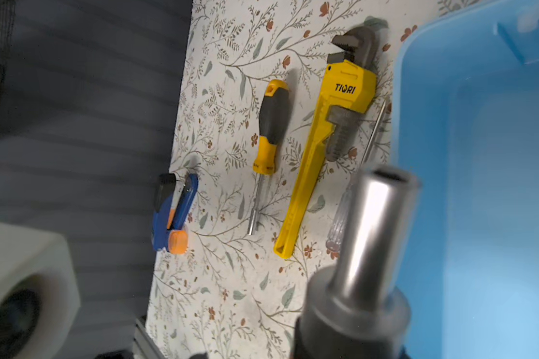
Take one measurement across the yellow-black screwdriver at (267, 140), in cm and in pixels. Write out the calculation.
Real size ≈ 18.8 cm
Endpoints: (247, 234), (281, 81)
Size in pixels = √((281 − 247)² + (234 − 81)²) = 157 px
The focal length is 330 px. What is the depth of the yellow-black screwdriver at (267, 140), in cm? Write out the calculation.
Depth = focal length × real size ÷ size in pixels = 330 × 18.8 ÷ 157 = 39.5 cm
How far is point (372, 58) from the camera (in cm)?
31.6
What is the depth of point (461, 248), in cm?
23.9
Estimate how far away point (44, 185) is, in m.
0.572
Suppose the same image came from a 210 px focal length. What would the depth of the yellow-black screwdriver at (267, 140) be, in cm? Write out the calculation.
Depth = focal length × real size ÷ size in pixels = 210 × 18.8 ÷ 157 = 25.1 cm
